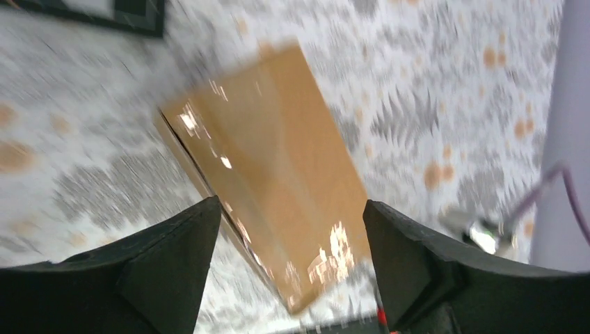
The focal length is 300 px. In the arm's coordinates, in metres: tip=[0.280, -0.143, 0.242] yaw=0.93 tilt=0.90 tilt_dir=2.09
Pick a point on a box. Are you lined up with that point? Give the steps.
Box: at (248, 130)
Where the gripper would land if lowered vertically: (246, 189)
Gap right in the image ~ 0.001 m
Gap up in the image ~ 0.042 m
Image right, in the arm's axes = (cos(yaw), sin(yaw)) = (cos(0.93), sin(0.93)) = (0.598, 0.802)
Image up, in the arm's axes = (-sin(yaw), cos(yaw)) = (-0.802, 0.598)
Move = gap right * image right + gap up * image up = 0.001 * (0.598, 0.802) + 0.042 * (-0.802, 0.598) = (-0.033, 0.026) m
Target = tip + move = (0.280, -0.143) + (-0.033, 0.026) = (0.247, -0.117) m
Length of the move = sqrt((-0.033)**2 + 0.026**2) = 0.042 m
Lined up (within 0.02 m)? 0.042 >= 0.02, so no
